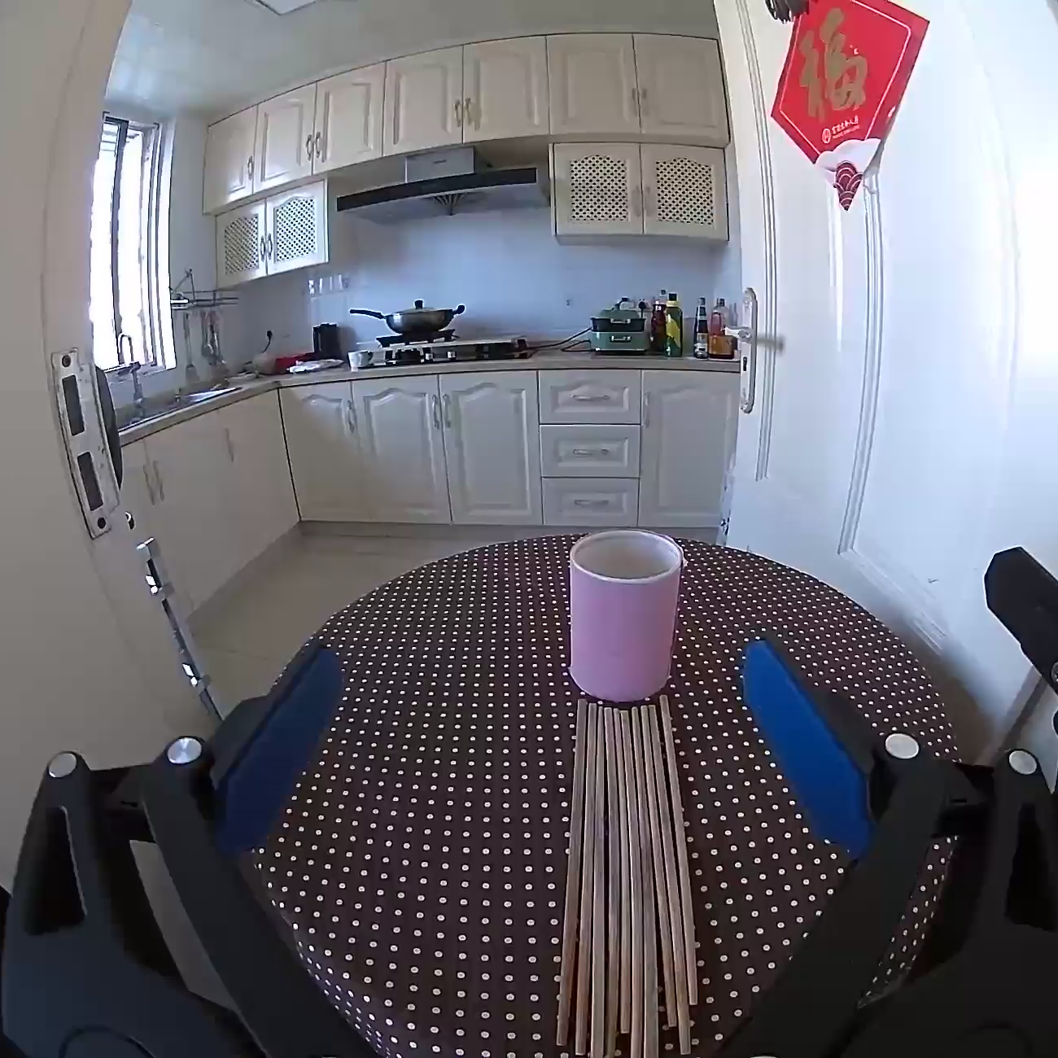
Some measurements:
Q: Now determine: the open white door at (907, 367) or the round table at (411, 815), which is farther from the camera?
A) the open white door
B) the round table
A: A
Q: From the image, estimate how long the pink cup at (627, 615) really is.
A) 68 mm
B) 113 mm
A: B
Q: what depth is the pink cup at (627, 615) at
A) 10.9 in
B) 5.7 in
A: A
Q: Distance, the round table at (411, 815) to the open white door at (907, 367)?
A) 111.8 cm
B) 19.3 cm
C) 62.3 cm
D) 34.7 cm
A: C
